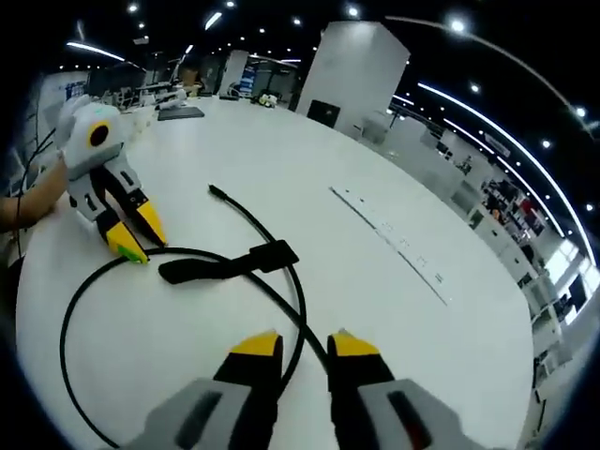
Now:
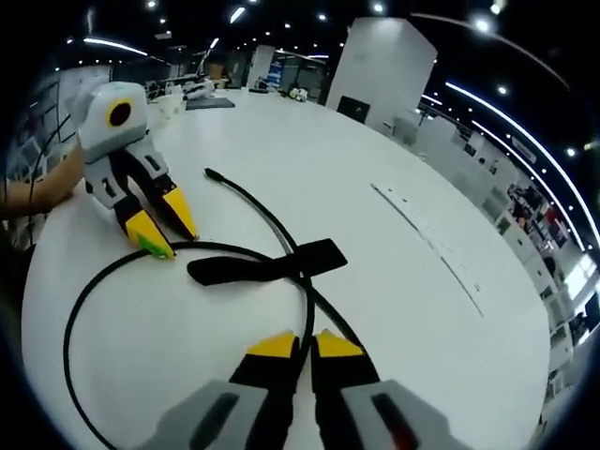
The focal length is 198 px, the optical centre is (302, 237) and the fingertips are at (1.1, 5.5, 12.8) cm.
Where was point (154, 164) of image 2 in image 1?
[128, 179]
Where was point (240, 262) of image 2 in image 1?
[202, 263]
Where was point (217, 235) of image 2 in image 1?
[184, 241]
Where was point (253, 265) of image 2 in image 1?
[213, 265]
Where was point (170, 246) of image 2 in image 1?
[144, 252]
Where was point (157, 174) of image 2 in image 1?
[132, 189]
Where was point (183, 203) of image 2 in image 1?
[154, 215]
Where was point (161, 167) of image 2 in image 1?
[135, 182]
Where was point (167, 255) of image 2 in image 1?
[142, 260]
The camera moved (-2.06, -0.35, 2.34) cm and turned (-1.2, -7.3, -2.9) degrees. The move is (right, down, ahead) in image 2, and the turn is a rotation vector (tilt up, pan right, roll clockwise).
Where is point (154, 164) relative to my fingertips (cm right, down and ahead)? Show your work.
Same point in image 1: (128, 179)
Lens distortion: too large to triangulate
Depth by eye ≈ 14.2 cm
Right of the camera ≈ -14.5 cm
Down from the camera ≈ -7.1 cm
From the fingertips = (right, down, depth) - fingertips = (-14.5, -7.1, 14.2) - (1.1, 5.5, 12.8) = (-15.6, -12.6, 1.4) cm
Between the fingers? no
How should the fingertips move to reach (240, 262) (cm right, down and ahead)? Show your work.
Same point in image 1: (202, 263)
Lens distortion: small
With the camera's turn undone = (202, 263) rotated by (1.2, 7.3, 2.9) degrees = (231, 253)
Disparity in x = 231 - 240 = -9 px, too small to triangulate
Depth by eye ≈ 13.9 cm
Right of the camera ≈ -4.6 cm
Down from the camera ≈ 1.9 cm
From the fingertips = (right, down, depth) - fingertips = (-4.6, 1.9, 13.9) - (1.1, 5.5, 12.8) = (-5.7, -3.6, 1.1) cm
Between the fingers? no
